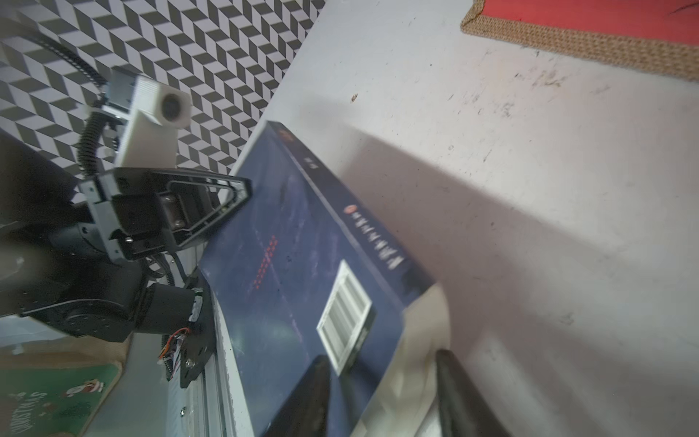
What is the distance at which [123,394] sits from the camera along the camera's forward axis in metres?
0.425

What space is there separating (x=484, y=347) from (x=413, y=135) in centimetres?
15.2

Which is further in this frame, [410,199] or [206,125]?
[206,125]

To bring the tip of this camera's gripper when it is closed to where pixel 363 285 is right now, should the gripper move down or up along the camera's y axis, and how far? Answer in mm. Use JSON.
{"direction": "up", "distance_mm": 28}

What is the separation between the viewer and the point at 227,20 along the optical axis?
1.541 ft

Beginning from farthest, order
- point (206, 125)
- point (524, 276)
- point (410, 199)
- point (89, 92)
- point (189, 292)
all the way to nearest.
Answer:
point (206, 125) → point (89, 92) → point (189, 292) → point (410, 199) → point (524, 276)

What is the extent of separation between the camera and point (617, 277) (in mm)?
99

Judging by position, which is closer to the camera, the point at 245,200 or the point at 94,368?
the point at 245,200

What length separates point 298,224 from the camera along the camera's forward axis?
14.7 centimetres

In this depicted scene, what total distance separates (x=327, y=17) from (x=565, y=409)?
601mm

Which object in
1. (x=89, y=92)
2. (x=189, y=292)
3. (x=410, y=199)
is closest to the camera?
(x=410, y=199)

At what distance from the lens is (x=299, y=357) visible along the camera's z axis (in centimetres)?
12.6

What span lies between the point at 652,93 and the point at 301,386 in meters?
0.189

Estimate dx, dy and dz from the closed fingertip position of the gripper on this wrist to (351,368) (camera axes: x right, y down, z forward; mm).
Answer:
(-5, 3, 3)

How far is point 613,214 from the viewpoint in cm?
10.6

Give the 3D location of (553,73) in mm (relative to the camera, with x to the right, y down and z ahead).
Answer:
(115, -86, 147)

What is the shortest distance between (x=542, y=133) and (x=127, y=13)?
62.2cm

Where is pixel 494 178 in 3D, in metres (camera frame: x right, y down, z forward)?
(0.080, -0.027, 0.147)

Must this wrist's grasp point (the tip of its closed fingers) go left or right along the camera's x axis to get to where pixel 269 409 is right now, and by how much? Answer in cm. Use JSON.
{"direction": "left", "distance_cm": 5.4}

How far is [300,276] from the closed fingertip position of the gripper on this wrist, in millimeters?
60

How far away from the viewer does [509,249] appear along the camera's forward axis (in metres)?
0.128

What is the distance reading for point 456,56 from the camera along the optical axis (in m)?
0.205

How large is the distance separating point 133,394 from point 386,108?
55.8 centimetres

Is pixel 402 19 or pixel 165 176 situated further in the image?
pixel 402 19

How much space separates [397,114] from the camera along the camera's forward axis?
0.227m

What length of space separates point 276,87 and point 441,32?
440mm

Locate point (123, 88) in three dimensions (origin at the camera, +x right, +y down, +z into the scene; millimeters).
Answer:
(-198, -106, 202)
